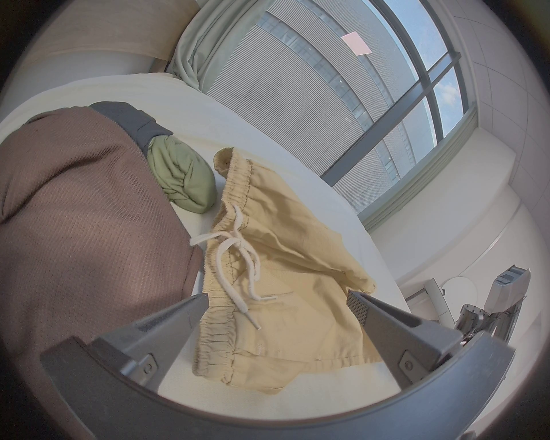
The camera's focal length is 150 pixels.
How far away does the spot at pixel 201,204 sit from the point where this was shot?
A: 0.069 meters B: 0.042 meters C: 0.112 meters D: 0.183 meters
D
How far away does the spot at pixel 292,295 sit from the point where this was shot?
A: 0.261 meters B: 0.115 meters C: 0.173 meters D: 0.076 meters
C
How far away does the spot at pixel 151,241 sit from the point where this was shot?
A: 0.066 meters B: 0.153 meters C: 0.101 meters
C
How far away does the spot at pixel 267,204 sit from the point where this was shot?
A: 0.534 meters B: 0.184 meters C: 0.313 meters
B
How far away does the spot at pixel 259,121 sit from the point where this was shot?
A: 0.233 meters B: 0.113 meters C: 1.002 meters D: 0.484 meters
C
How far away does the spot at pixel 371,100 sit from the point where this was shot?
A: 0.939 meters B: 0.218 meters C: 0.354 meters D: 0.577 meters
A
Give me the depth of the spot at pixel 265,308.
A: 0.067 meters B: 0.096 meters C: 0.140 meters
C
